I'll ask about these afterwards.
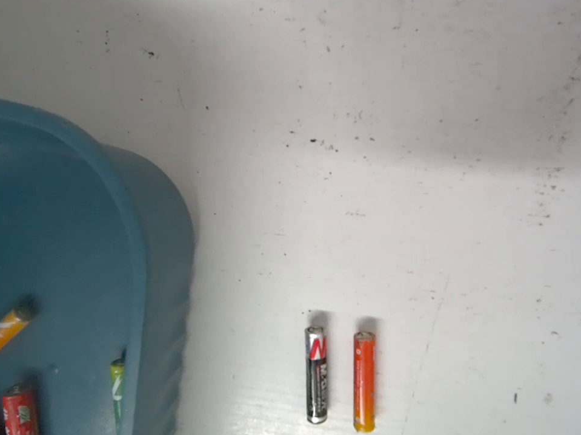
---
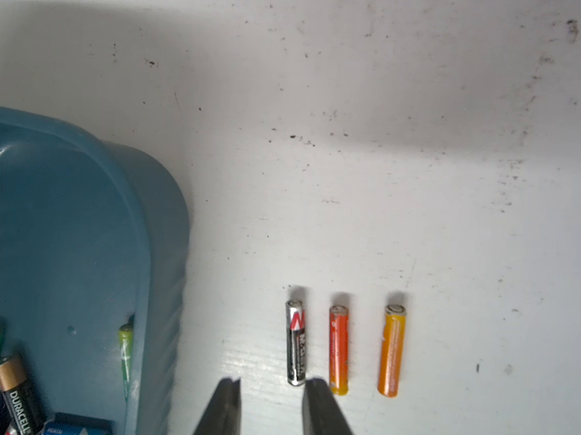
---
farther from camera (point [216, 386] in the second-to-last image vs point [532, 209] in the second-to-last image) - point [216, 386] in the second-to-last image
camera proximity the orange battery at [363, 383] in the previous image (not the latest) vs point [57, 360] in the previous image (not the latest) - the orange battery at [363, 383] in the previous image (not the latest)
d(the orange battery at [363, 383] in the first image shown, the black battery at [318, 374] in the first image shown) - 2.1 cm
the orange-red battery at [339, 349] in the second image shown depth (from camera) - 18.3 cm
